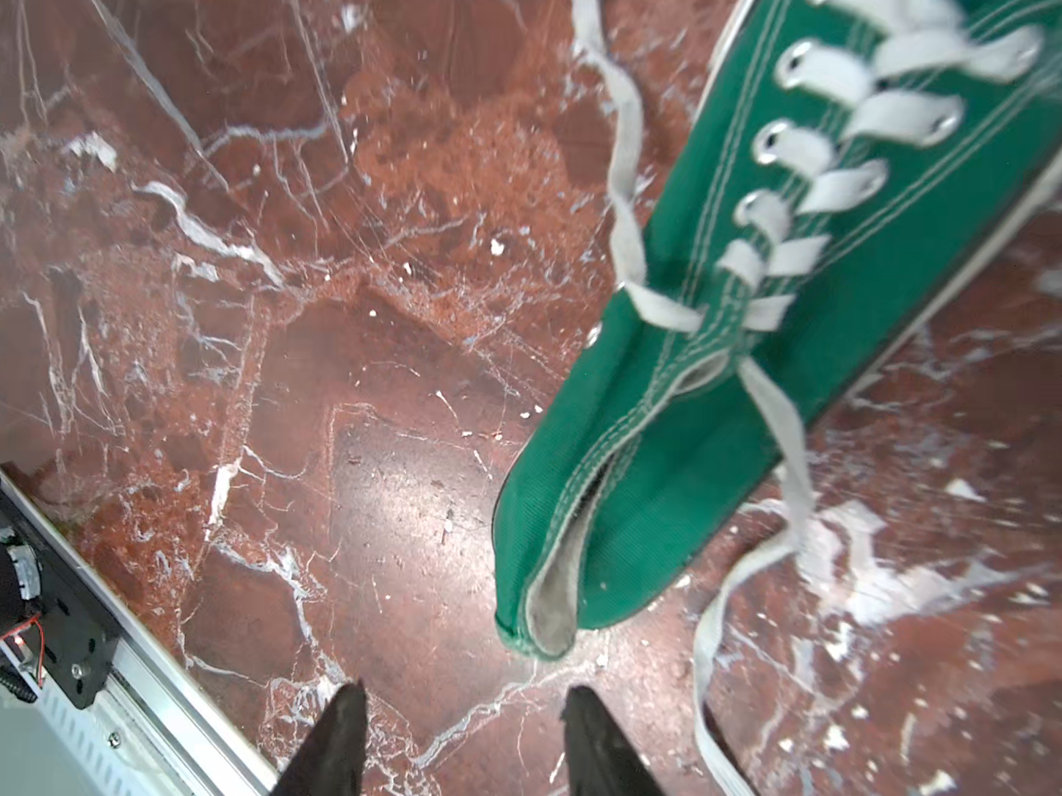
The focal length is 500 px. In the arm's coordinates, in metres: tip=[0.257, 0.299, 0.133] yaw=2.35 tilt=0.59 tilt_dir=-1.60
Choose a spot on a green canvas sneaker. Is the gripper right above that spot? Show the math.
Green canvas sneaker: at (905, 106)
Where the gripper would land: (529, 606)
Gap right in the image ~ 0.086 m
Gap up in the image ~ 0.119 m
Image right, in the arm's axes = (cos(yaw), sin(yaw)) = (cos(2.35), sin(2.35)) = (-0.703, 0.711)
Image up, in the arm's axes = (-sin(yaw), cos(yaw)) = (-0.711, -0.703)
Move = gap right * image right + gap up * image up = 0.086 * (-0.703, 0.711) + 0.119 * (-0.711, -0.703) = (-0.145, -0.023) m
Target = tip + move = (0.257, 0.299) + (-0.145, -0.023) = (0.112, 0.276) m
Length of the move = sqrt((-0.145)**2 + (-0.023)**2) = 0.147 m
Lined up (within 0.02 m)? 0.147 >= 0.02, so no
